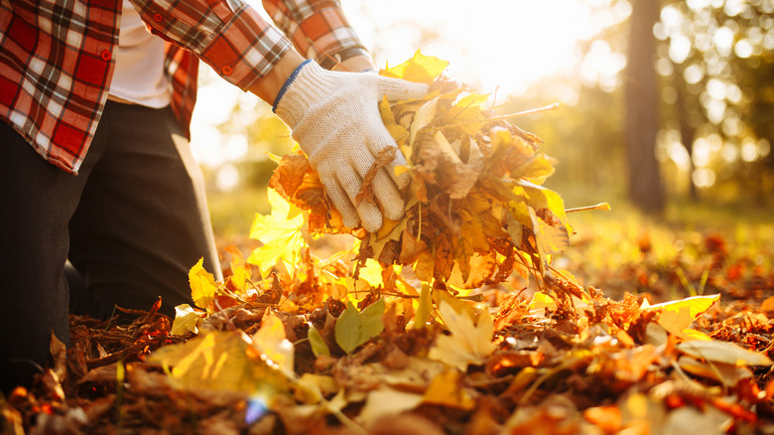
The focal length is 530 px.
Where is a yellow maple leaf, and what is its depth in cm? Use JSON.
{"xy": [217, 364], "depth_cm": 48.9}
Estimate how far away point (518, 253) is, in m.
0.657
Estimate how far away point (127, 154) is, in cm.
85.1
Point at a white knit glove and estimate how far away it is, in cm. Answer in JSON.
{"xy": [347, 136], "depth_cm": 65.8}
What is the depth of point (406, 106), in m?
0.704
